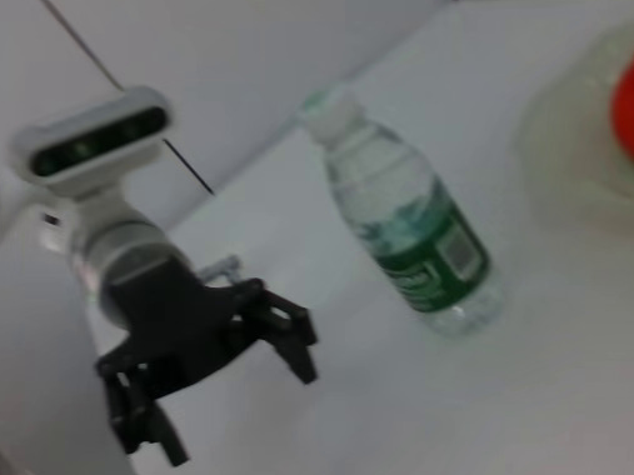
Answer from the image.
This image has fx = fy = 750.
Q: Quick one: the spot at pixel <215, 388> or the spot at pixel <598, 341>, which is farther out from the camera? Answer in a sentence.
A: The spot at pixel <215, 388> is more distant.
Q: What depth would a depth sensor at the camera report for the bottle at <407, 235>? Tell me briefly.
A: Roughly 432 millimeters.
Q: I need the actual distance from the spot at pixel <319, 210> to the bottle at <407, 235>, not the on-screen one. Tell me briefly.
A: About 316 millimeters apart.
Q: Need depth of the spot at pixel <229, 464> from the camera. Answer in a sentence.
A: Its depth is about 525 millimeters.
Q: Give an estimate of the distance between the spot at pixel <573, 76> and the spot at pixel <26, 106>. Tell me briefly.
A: Looks like 614 millimeters.
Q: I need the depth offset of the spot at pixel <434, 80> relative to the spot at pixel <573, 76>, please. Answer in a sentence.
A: The gap is 284 millimeters.
